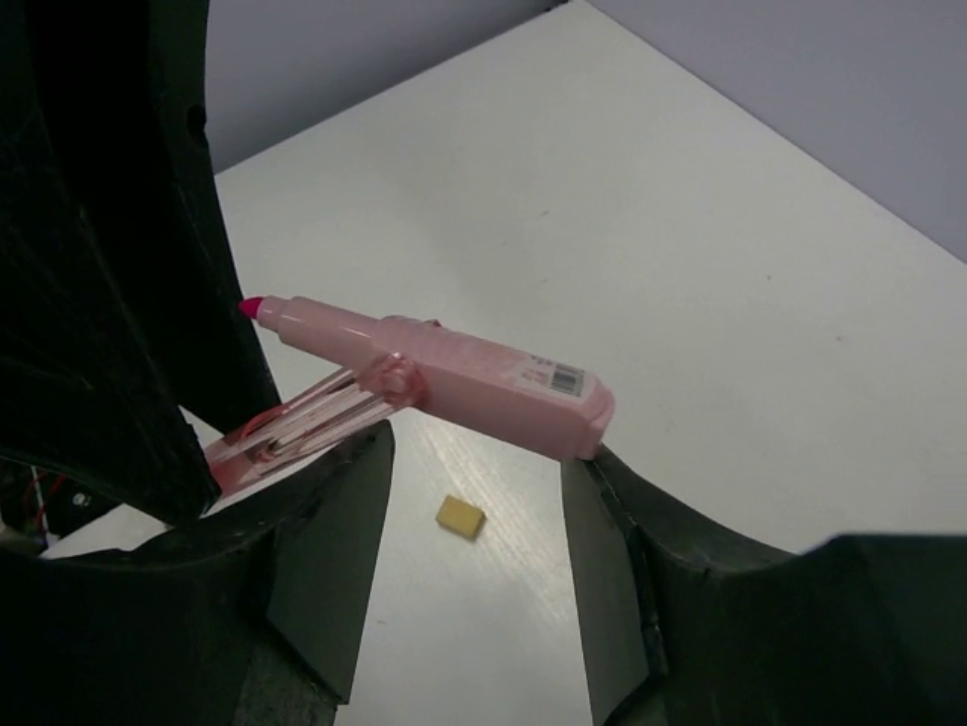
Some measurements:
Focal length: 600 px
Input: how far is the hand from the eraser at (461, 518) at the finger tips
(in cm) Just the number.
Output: 32.4
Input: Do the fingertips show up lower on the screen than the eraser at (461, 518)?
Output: no
